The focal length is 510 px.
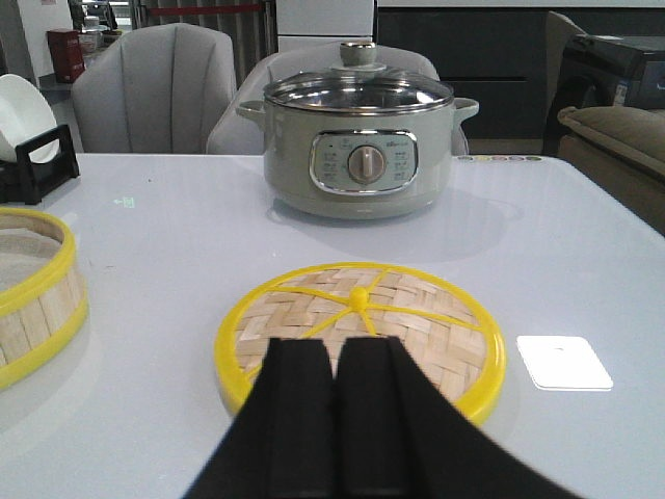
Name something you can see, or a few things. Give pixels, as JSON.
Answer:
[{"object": "woven lid", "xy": [358, 333]}]

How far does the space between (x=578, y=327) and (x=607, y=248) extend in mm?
176

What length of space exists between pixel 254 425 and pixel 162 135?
5.059 feet

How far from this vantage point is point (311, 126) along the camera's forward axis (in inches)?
22.20

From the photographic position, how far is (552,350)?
0.41 m

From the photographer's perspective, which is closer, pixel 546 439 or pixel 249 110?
pixel 546 439

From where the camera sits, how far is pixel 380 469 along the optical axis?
0.254ft

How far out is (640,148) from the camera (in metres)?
1.29

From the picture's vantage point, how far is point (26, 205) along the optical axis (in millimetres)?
674

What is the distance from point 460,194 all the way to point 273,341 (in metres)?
0.63

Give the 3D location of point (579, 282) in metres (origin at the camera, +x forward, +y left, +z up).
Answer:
(0.504, -0.244, -0.044)

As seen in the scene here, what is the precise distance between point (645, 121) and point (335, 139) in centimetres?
117.0

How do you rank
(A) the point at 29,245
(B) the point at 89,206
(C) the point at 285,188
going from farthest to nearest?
(B) the point at 89,206 > (C) the point at 285,188 > (A) the point at 29,245

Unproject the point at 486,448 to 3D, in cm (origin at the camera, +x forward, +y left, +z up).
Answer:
(7.3, -2.2, -3.0)

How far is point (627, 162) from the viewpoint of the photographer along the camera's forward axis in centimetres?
132.3

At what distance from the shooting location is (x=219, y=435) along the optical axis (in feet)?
1.08

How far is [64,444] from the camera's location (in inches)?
12.77

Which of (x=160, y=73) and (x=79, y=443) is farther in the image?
(x=160, y=73)
